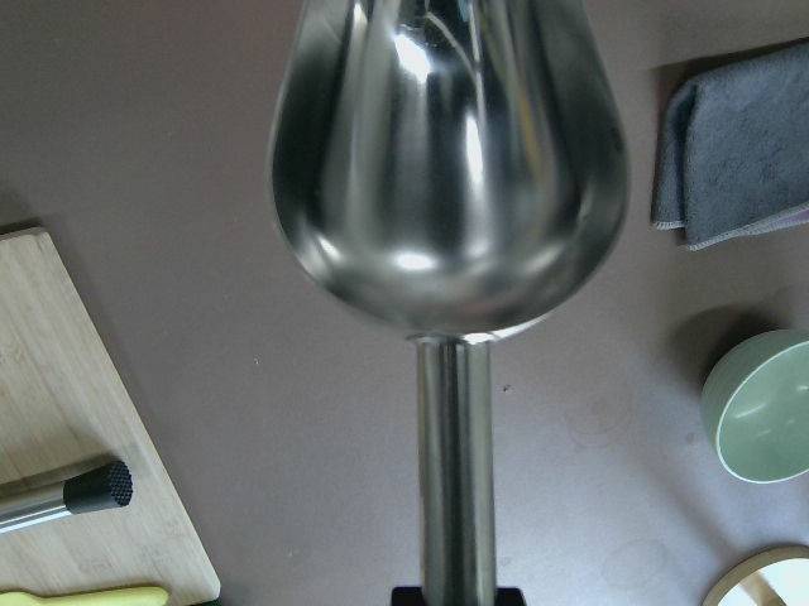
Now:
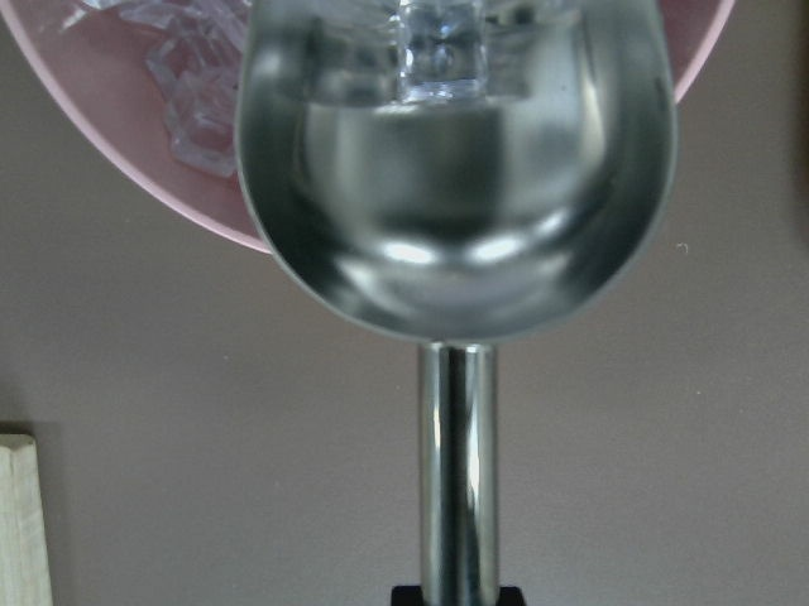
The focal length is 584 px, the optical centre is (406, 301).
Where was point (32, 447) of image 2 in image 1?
[46, 234]
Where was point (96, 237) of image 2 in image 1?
[38, 59]
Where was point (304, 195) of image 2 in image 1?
moved
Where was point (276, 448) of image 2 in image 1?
[227, 194]
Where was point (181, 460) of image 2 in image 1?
[161, 218]
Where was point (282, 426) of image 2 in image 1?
[227, 176]
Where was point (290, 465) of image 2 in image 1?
[240, 203]
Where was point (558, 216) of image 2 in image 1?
moved
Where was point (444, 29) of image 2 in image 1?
out of view
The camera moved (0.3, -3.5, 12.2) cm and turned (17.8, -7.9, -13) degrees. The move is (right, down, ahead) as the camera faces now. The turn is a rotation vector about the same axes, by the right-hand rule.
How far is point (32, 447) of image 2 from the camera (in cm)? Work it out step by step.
Match in image 1: (46, 234)
Lens distortion: small
Corrected for the turn = (46, 234) rotated by (-17.8, 7.9, 13) degrees = (153, 349)
Disparity in x = 153 - 32 = 121 px
Pixels from centre = 153 - 406 = -253 px
Depth = (focal length × move right - pixels from centre × move ahead) / disparity = (584 × 0.3 - (-253) × 12.2) / 121 = (175.2 - (-3086.6)) / 121 = 3261.8 / 121 = 27.0 cm
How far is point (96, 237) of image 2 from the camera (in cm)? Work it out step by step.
Match in image 1: (38, 59)
Lens distortion: small
Corrected for the turn = (38, 59) rotated by (-17.8, 7.9, 13) degrees = (202, 205)
Disparity in x = 202 - 96 = 106 px
Pixels from centre = 202 - 406 = -204 px
Depth = (focal length × move right - pixels from centre × move ahead) / disparity = (584 × 0.3 - (-204) × 12.2) / 106 = (175.2 - (-2488.8)) / 106 = 2664 / 106 = 25.1 cm
